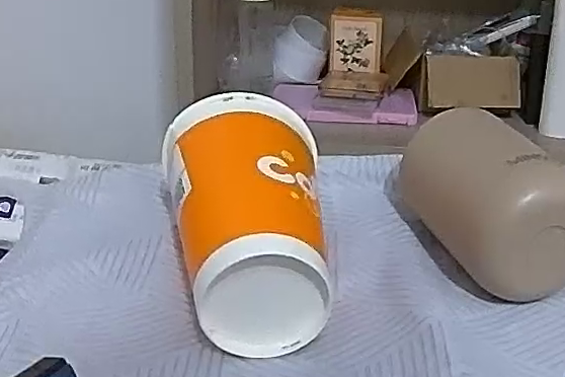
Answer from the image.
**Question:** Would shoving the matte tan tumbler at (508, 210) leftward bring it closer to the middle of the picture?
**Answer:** yes

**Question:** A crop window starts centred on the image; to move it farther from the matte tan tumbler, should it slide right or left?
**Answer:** left

